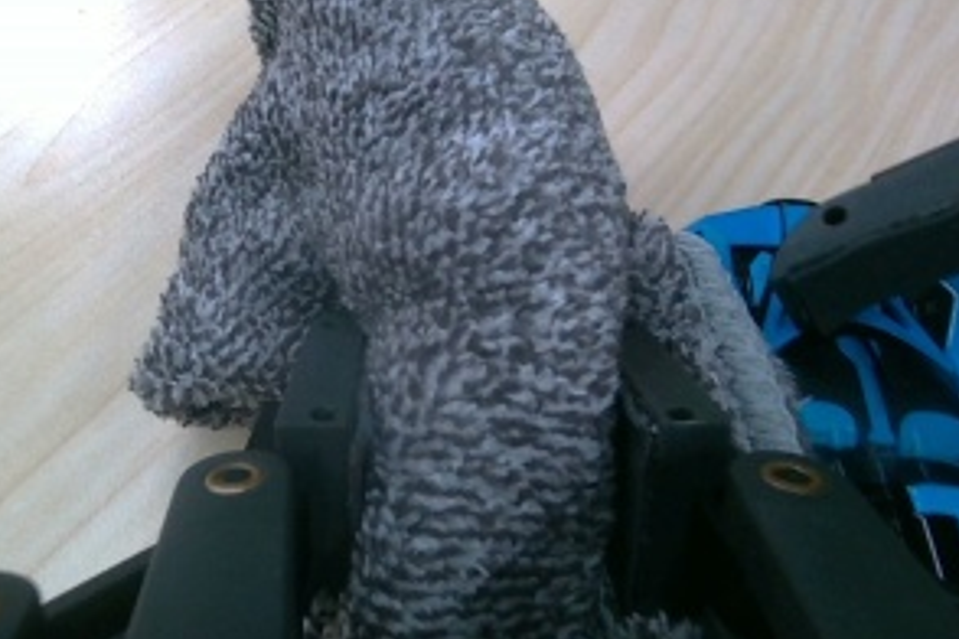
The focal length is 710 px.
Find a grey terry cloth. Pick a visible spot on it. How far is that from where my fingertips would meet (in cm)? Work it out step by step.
Where the fingertips would meet: pixel (465, 367), depth ≈ 11.4 cm
Grey terry cloth: pixel (448, 255), depth ≈ 6.8 cm
Forward = object depth - fingertip depth = 6.8 - 11.4 = -4.6 cm
Right of the fingertips ≈ -0.5 cm
Down from the fingertips ≈ -1.4 cm
Straight-line distance = sqrt(forward^2 + right^2 + down^2) = sqrt((-4.6)^2 + (-0.5)^2 + (-1.4)^2) = 4.8 cm
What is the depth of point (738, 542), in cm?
6.1
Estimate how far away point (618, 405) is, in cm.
6.9
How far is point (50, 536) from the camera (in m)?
0.117
